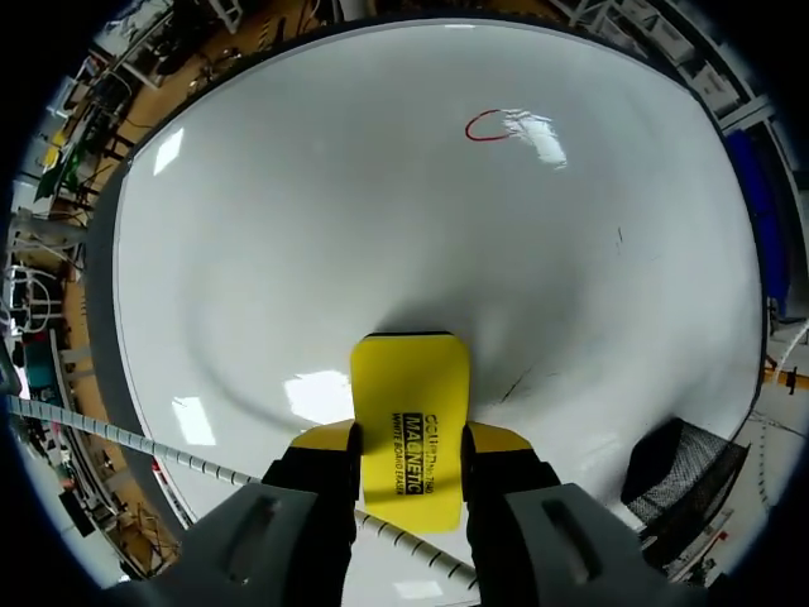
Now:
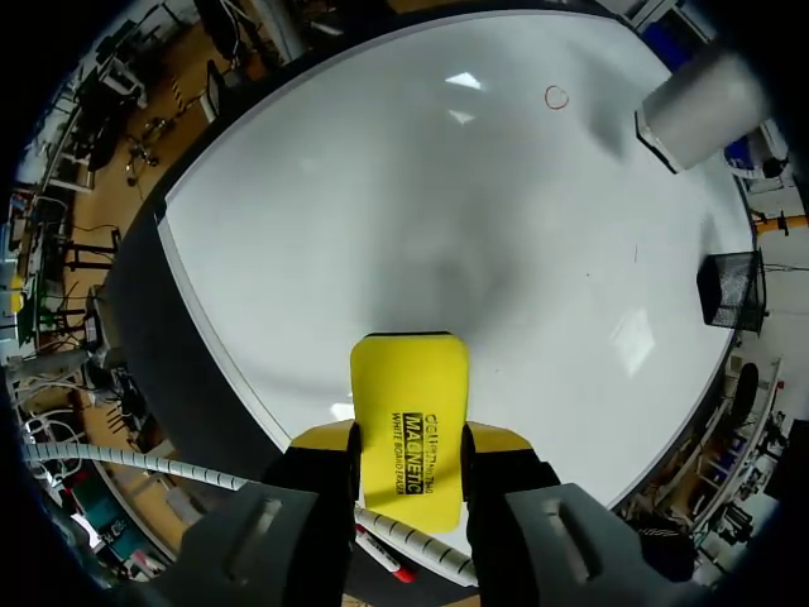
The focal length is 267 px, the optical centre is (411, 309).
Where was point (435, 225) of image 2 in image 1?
[232, 261]
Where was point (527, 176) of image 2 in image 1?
[354, 227]
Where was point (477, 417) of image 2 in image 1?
[228, 451]
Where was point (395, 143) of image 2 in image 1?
[246, 164]
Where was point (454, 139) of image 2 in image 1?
[295, 166]
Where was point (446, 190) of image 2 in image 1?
[256, 225]
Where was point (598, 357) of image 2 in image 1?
hidden
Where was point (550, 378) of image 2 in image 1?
hidden
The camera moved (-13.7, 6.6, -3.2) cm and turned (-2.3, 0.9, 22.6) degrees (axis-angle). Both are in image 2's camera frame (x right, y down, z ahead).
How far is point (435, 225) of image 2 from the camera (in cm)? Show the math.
In image 1: (232, 261)
Lens distortion: too large to triangulate
Depth by eye ≈ 17.1 cm
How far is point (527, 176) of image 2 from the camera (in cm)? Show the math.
In image 1: (354, 227)
Lens distortion: too large to triangulate
Depth by eye ≈ 16.9 cm
